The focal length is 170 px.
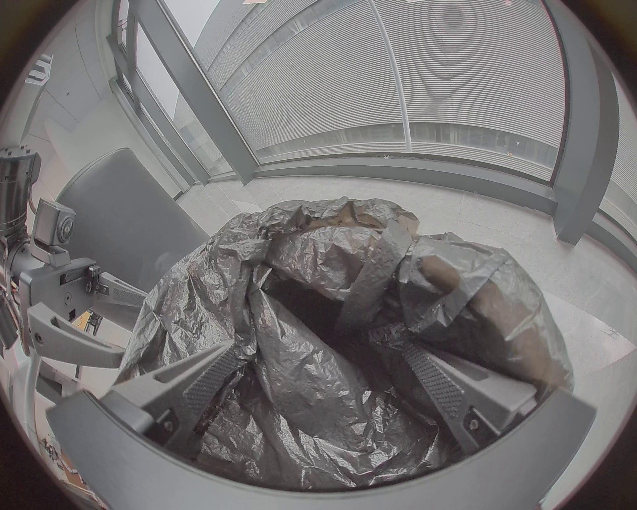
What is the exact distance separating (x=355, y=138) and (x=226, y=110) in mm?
860

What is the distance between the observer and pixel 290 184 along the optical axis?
77.3 cm

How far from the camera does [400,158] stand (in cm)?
49.3

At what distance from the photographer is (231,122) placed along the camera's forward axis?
83.7 centimetres

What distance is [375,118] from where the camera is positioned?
45.7 centimetres

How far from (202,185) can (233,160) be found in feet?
5.201

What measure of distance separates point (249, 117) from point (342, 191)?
0.736m

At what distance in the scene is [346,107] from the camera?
1.577 ft

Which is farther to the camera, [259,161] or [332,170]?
[259,161]

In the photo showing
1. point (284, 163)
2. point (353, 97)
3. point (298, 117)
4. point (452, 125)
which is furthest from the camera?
point (284, 163)

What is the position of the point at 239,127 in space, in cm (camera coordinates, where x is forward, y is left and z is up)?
(86.3, 49.4, 80.0)

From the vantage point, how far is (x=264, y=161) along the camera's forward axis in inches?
40.07

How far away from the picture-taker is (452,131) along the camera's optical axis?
1.087ft

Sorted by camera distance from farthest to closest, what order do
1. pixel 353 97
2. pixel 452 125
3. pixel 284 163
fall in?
pixel 284 163 → pixel 353 97 → pixel 452 125

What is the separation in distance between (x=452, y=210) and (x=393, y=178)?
0.737ft

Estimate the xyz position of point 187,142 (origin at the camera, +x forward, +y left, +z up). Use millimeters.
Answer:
(1573, 1627, 1398)

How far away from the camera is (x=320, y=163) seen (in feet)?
2.283

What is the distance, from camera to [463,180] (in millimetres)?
358

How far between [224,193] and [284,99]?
90.5 centimetres

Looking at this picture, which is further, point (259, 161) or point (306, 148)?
point (259, 161)

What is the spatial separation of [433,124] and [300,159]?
2.112 ft

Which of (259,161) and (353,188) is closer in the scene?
(353,188)

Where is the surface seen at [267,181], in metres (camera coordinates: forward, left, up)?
(0.946, 0.298, 0.436)
